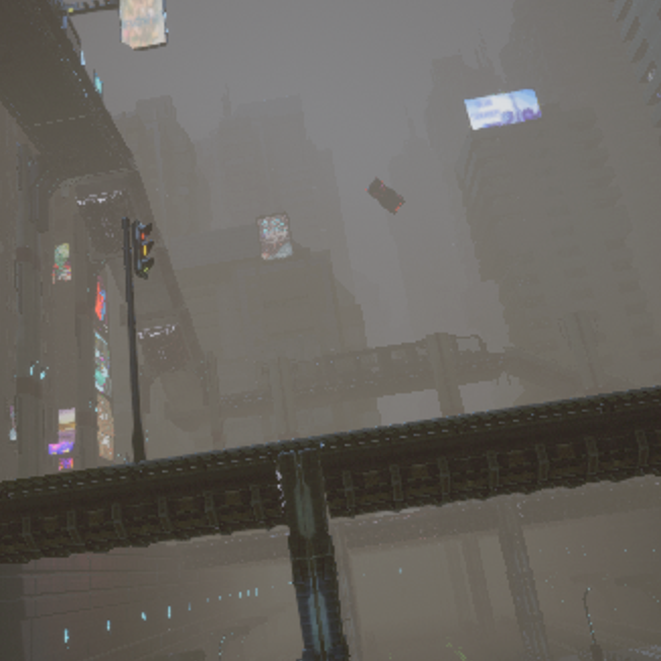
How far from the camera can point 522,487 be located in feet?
60.9

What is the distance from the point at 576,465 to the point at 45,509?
15209 millimetres

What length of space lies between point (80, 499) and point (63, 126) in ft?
105

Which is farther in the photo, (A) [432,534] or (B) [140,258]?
(A) [432,534]

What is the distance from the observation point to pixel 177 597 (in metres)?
48.3

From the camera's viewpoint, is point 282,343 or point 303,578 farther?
point 282,343

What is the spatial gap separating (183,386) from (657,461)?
173 ft

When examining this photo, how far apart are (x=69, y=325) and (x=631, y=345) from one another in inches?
2569

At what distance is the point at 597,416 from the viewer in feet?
59.6

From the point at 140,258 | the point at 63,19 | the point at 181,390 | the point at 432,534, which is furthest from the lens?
the point at 181,390

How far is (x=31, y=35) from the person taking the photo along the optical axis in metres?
35.3

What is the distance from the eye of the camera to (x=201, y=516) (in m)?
18.0

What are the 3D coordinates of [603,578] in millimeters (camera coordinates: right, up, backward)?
(27730, -25841, -67525)

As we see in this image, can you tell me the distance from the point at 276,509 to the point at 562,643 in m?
50.0

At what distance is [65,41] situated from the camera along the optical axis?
3703 centimetres

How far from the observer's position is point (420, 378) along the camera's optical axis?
6847cm

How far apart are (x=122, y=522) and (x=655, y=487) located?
45914 mm

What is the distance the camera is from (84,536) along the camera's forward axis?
17.9m

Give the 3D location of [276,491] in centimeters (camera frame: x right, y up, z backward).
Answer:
(-158, -461, -1797)

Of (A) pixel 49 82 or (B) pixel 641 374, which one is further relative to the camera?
(B) pixel 641 374

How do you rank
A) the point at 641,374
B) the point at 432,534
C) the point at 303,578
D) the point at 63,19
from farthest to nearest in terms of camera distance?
the point at 641,374 > the point at 432,534 > the point at 63,19 > the point at 303,578

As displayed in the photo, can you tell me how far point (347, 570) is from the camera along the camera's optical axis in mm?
50225

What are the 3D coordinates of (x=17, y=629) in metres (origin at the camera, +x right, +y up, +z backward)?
(-12.87, -12.29, -24.96)
